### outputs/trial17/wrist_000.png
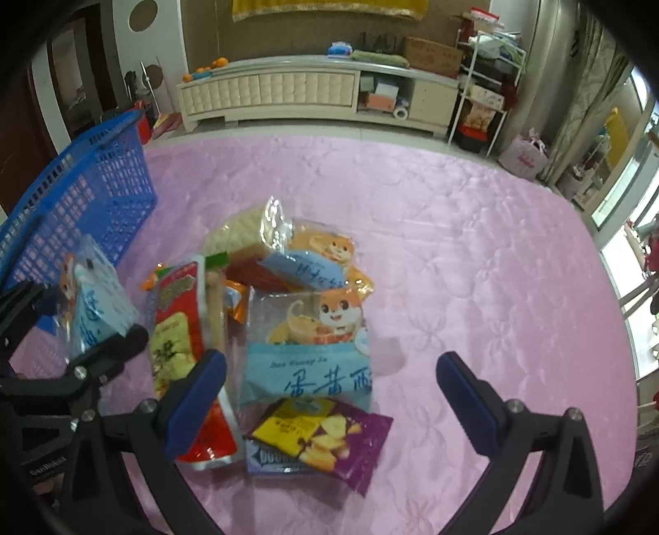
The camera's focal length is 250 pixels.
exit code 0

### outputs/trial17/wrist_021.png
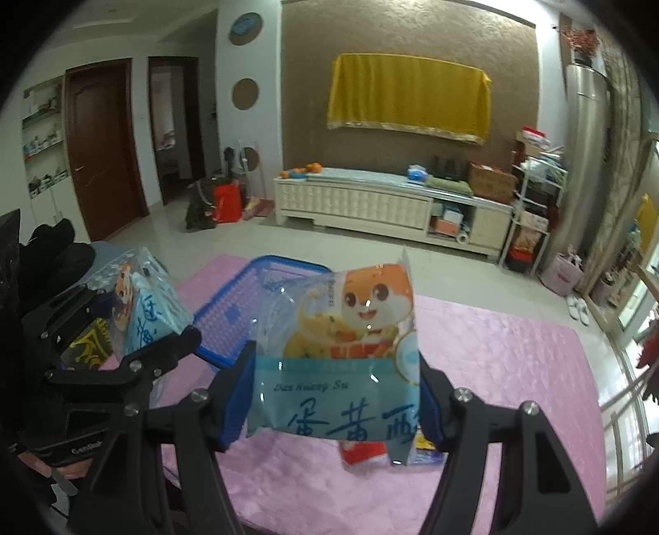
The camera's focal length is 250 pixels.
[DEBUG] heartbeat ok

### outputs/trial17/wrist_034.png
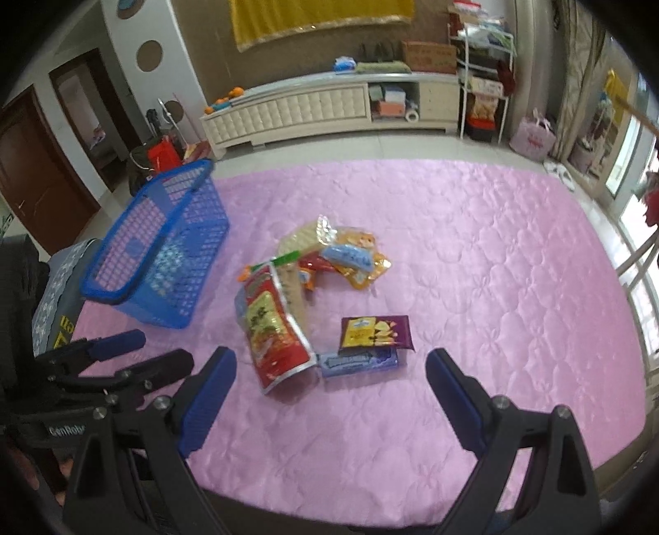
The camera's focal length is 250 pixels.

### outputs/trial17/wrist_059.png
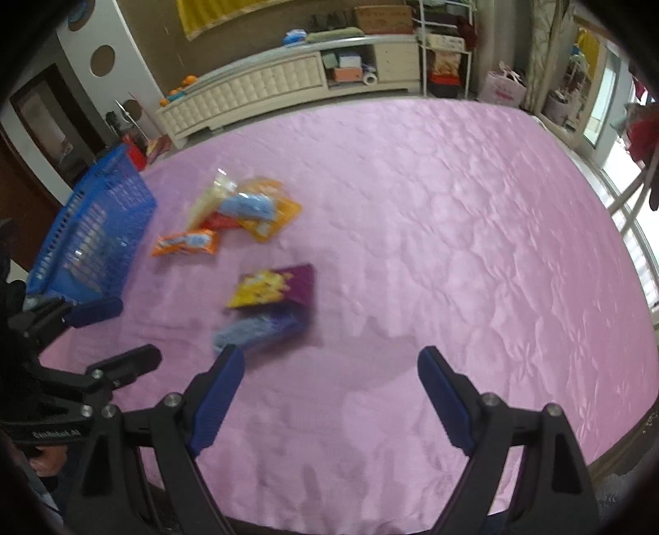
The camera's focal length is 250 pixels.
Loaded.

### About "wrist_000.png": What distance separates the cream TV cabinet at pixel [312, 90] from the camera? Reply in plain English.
1093 mm, roughly.

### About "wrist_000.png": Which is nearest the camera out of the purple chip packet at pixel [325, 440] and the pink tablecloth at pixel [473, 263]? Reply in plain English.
The purple chip packet.

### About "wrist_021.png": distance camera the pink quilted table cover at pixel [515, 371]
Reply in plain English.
The camera is 397 mm from the pink quilted table cover at pixel [515, 371].

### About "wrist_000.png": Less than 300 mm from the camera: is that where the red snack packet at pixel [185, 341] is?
Yes

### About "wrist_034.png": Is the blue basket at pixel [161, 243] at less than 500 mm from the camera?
Yes

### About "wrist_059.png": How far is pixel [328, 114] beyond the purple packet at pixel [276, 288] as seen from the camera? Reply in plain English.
About 167 mm further away.

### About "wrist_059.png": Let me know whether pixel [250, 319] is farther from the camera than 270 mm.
No

